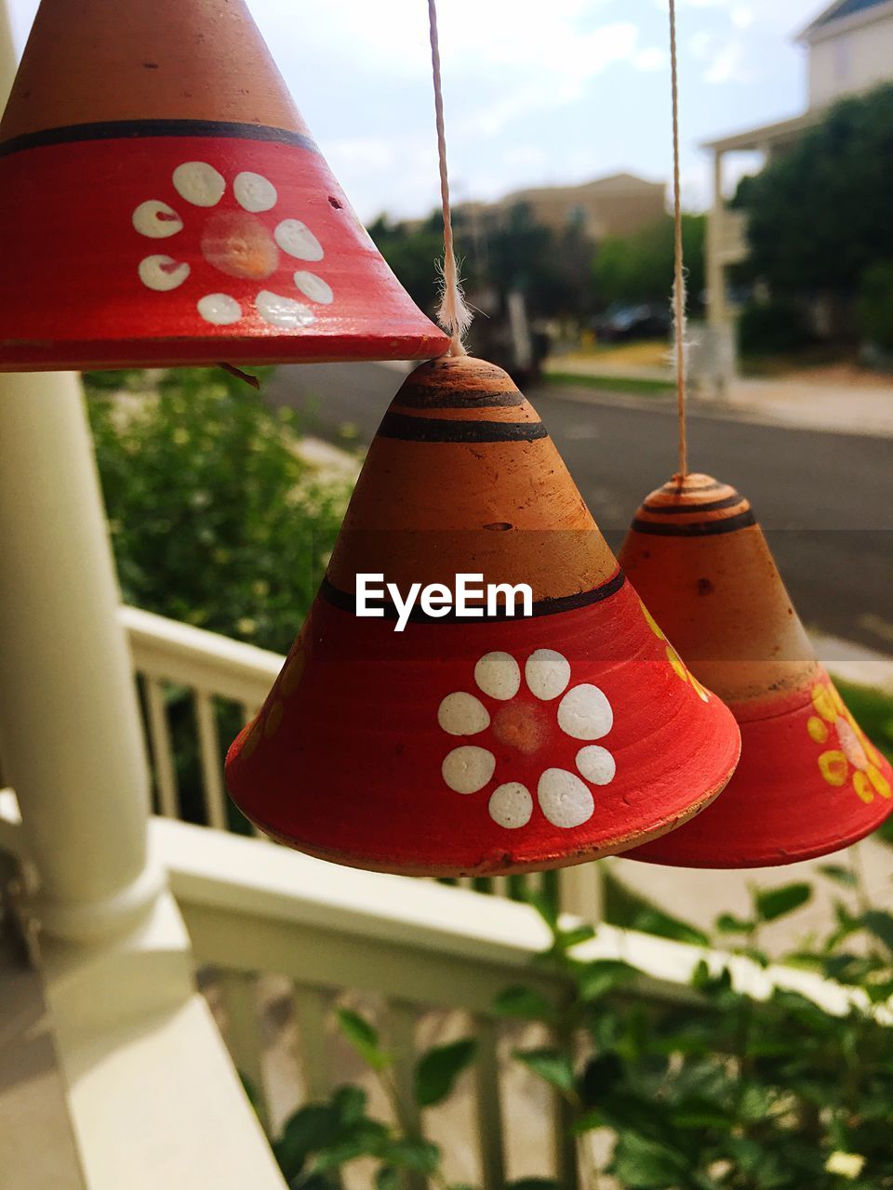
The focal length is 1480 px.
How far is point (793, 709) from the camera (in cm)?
114.5
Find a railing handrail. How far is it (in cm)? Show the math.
Position in the image: (433, 920)
Edges: (158, 854), (891, 1015)
Span in the image = √((891 - 158)² + (1015 - 854)²) = 750 px
Actual span ≈ 90.0 cm
Depth = focal length · actual span / span in the image = 1480 · 90.0 / 750 = 177.6 cm
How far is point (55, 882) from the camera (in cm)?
159.1
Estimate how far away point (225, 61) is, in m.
1.026
